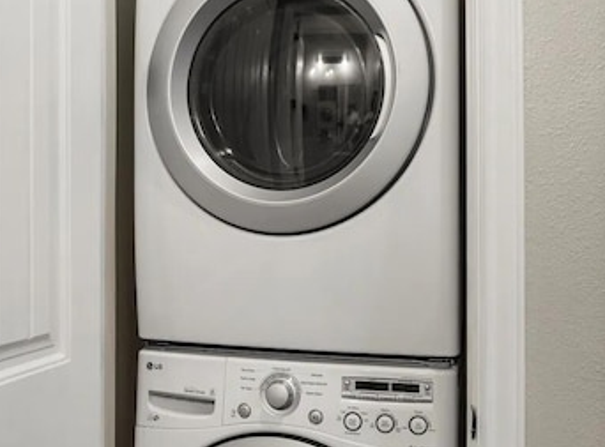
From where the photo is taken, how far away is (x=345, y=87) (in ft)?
4.41

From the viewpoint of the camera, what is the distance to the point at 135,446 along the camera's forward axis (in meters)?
1.43

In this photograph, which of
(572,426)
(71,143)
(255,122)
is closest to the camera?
(572,426)

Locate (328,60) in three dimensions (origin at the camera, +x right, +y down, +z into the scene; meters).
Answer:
(0.05, -0.30, 1.36)

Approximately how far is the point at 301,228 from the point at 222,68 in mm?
358

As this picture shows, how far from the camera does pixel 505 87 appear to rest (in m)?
1.01

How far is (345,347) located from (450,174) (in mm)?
356

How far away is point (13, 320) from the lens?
1.03 metres

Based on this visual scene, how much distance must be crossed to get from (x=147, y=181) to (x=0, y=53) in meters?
0.45

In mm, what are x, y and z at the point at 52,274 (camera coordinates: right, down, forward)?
(-392, 81, 1127)

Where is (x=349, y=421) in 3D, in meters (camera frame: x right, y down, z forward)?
(0.08, 0.35, 1.27)

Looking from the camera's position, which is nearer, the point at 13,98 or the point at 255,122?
the point at 13,98

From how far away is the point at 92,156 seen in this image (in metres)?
1.25

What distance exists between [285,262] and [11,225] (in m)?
0.49

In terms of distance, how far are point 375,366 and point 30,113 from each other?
0.71 meters

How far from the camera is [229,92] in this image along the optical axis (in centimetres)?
141

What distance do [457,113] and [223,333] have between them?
0.58 m

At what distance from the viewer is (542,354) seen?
0.99 m

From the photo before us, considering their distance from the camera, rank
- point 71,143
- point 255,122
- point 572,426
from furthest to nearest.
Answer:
point 255,122 > point 71,143 > point 572,426

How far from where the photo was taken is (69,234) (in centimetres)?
117

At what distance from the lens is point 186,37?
4.58ft

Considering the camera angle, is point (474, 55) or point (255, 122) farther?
point (255, 122)

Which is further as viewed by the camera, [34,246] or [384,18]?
[384,18]
